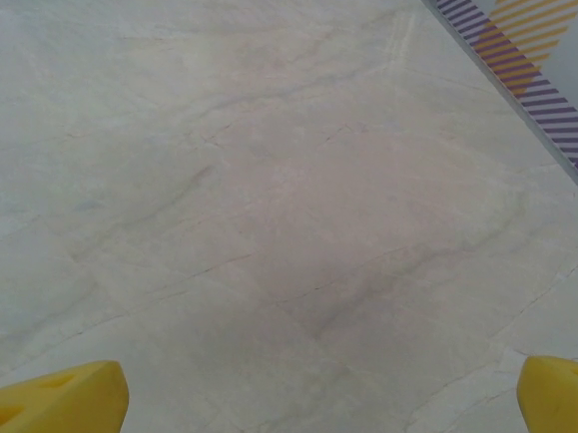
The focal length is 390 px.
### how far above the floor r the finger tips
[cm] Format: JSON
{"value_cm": 10.3}

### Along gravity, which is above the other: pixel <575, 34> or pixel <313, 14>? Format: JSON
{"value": "pixel <575, 34>"}

